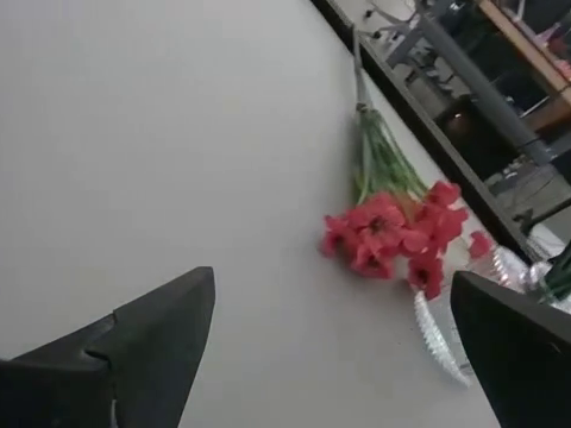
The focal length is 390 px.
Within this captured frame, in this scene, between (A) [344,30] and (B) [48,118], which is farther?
(A) [344,30]

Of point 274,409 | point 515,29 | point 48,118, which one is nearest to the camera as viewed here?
point 274,409

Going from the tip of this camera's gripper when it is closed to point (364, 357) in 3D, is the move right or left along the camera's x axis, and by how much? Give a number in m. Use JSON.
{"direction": "right", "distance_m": 0.030}

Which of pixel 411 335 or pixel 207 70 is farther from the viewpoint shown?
pixel 207 70

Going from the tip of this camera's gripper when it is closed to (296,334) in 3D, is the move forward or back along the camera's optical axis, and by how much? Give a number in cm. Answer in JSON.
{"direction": "forward", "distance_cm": 9.2}

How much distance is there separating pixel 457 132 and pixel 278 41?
224.0cm

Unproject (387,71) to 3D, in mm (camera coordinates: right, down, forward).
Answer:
(119, -165, 443)

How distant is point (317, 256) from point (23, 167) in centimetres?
15.9

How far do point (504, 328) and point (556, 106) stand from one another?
9.125ft

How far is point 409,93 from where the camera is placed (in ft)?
1.432

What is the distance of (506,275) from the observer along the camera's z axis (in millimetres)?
222

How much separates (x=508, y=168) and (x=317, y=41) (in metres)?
2.184

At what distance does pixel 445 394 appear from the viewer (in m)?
0.230

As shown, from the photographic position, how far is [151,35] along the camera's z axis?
11.00 inches

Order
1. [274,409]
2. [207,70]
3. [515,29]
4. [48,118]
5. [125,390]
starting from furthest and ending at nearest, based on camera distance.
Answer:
[515,29] → [207,70] → [48,118] → [274,409] → [125,390]

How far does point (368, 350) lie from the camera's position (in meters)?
0.219

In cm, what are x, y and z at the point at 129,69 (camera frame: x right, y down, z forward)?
(-9.9, -9.2, 24.7)

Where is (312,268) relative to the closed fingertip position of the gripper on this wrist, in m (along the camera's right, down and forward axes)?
(0.002, 0.014, 0.125)

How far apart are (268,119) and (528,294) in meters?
0.211

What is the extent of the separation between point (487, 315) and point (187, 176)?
0.176m

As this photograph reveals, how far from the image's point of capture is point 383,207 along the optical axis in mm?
248

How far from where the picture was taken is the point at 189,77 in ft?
0.901

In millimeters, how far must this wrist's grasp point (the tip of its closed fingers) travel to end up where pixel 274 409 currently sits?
97

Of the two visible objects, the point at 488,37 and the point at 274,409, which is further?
the point at 488,37

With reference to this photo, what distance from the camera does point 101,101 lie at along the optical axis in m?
0.221

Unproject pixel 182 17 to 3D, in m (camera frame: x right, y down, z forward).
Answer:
(-0.083, -0.160, 0.314)

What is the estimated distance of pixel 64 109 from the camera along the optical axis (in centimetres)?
20.5
